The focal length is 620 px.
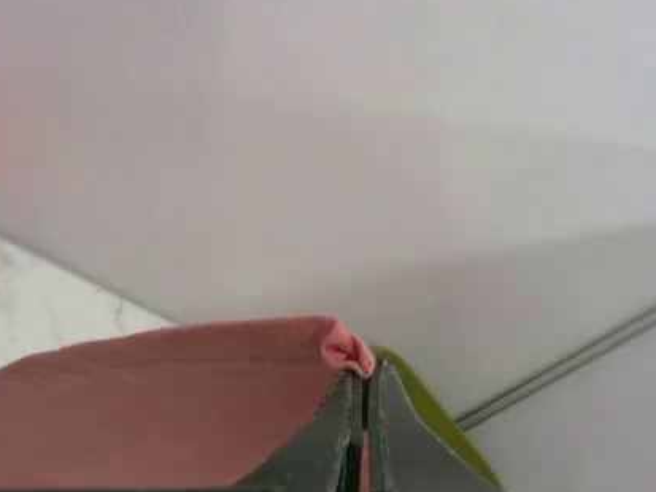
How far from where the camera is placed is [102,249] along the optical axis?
0.877 m

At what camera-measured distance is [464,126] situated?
2.562ft

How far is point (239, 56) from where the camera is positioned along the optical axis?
27.88 inches

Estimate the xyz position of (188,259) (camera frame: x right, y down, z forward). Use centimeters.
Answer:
(-19.6, 2.0, 89.8)

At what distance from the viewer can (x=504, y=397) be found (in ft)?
3.791

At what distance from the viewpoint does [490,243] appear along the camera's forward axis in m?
0.915

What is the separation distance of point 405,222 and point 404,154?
0.114m

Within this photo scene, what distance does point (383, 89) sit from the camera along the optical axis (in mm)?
744

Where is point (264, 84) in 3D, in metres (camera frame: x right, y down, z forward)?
(-0.071, -0.182, 0.732)

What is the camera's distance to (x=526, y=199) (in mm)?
864

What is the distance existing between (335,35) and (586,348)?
28.56 inches

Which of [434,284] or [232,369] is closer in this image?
[232,369]

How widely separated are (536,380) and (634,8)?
676mm

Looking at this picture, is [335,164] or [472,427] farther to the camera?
[472,427]

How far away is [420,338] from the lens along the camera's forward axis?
3.443ft

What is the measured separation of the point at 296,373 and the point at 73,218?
0.748m

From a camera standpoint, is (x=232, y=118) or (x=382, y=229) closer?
(x=232, y=118)
